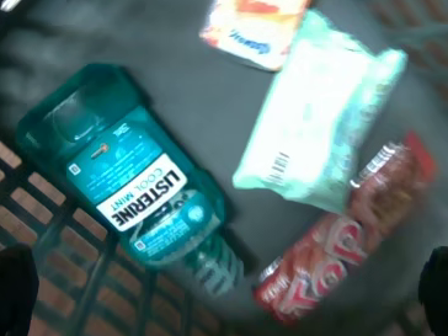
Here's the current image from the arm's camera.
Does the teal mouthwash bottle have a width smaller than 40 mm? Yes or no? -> No
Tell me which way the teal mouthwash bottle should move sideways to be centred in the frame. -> Right
